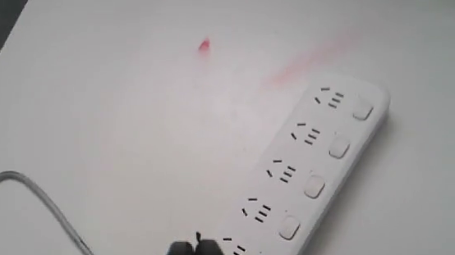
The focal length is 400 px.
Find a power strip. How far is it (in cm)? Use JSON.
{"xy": [307, 172], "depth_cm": 34.5}
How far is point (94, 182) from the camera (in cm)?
44.0
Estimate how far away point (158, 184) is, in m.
0.417
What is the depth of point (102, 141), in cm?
45.7
